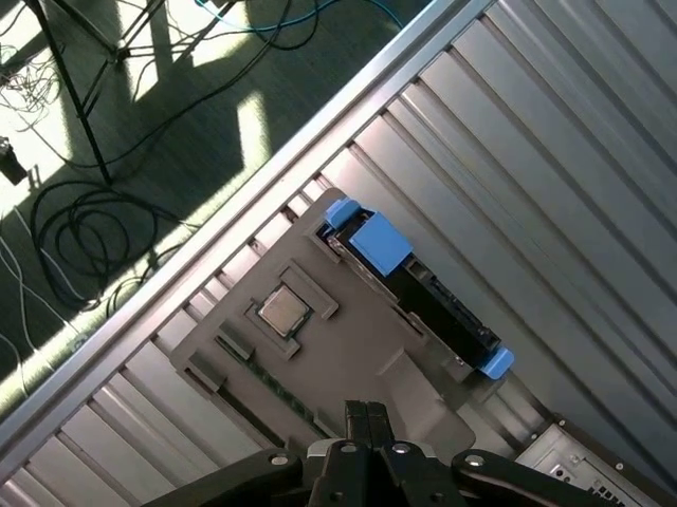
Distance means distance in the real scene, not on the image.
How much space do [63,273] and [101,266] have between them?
0.108 metres

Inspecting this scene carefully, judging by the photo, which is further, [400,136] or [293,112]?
[293,112]

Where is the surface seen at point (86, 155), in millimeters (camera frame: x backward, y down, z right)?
(-1160, -290, -707)

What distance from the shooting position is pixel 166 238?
46.51 inches

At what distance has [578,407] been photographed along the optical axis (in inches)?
15.04

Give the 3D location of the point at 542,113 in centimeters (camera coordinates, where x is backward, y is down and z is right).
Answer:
(-36.7, -12.9, 18.0)

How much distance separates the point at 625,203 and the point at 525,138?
11.0 centimetres

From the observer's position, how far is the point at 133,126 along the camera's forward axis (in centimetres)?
116.0

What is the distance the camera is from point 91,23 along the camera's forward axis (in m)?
1.132

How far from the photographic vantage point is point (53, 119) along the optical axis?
115.0 cm

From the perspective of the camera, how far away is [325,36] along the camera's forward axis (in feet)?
3.837

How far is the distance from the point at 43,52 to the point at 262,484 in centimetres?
144.2

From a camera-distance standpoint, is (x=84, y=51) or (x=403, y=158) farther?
(x=84, y=51)

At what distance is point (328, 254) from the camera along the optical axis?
32.0 centimetres

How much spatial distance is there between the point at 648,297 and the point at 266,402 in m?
0.359

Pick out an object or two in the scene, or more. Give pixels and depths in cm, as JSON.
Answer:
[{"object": "disk", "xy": [439, 306], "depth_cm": 21.3}, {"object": "gray holder", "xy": [354, 354], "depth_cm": 36.1}]

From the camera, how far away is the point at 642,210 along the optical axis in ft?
1.233
